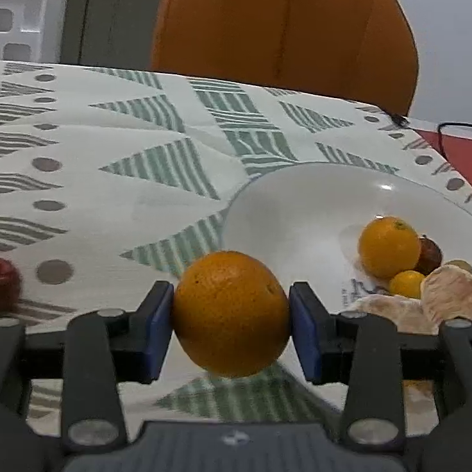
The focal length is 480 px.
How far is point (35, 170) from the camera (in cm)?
28.9
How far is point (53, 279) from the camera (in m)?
0.223
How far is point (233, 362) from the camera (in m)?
0.124
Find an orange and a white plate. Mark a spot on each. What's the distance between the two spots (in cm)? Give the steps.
Orange: pixel (231, 314), depth ≈ 12.2 cm
White plate: pixel (284, 201), depth ≈ 28.3 cm
Gap across the image ≈ 3.8 cm
Depth gap = 28.3 − 12.2 = 16.1 cm
Distance = √(gap across the image² + depth gap²) = √(3.8² + 16.1²) = 16.5 cm
